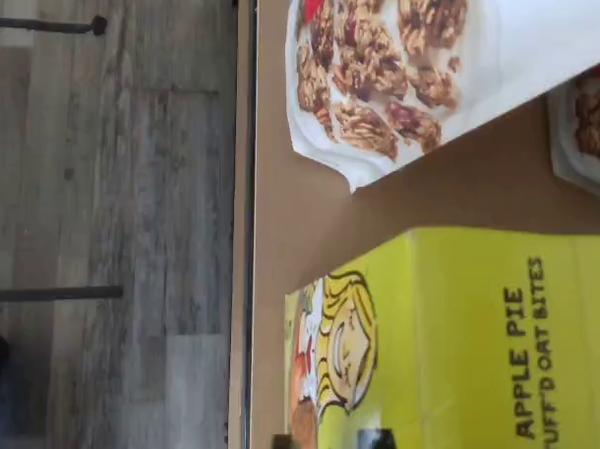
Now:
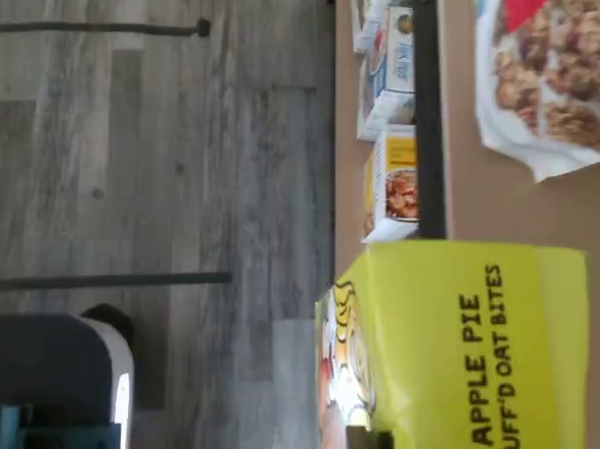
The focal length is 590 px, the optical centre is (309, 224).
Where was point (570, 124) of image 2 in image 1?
[359, 128]
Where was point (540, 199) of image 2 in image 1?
[355, 212]
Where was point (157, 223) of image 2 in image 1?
[42, 233]
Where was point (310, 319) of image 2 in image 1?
[209, 334]
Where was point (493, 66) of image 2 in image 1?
[295, 62]
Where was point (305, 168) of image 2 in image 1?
[206, 175]
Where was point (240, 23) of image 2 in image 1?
[139, 22]
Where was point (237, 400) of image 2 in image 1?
[126, 423]
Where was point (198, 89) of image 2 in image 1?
[91, 90]
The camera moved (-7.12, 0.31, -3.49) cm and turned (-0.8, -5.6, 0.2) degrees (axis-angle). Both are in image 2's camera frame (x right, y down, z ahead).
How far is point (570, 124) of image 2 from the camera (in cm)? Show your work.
In image 1: (359, 128)
Lens distortion: small
Corrected for the turn = (359, 128) rotated by (0.8, 5.6, -0.2) degrees = (418, 118)
Disparity in x = 418 - 570 = -152 px
Pixels from centre = 418 - 309 = 109 px
Depth = (focal length · move right - pixels from centre · move ahead) / disparity = (590 · (-7.12) - 109 · (-3.49)) / (-152) = (-4200.8 - (-380.41)) / (-152) = -3820.39 / (-152) = 25.1 cm
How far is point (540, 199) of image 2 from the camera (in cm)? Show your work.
In image 1: (355, 212)
Lens distortion: small
Corrected for the turn = (355, 212) rotated by (0.8, 5.6, -0.2) degrees = (414, 203)
Disparity in x = 414 - 540 = -126 px
Pixels from centre = 414 - 309 = 105 px
Depth = (focal length · move right - pixels from centre · move ahead) / disparity = (590 · (-7.12) - 105 · (-3.49)) / (-126) = (-4200.8 - (-366.45)) / (-126) = -3834.35 / (-126) = 30.4 cm
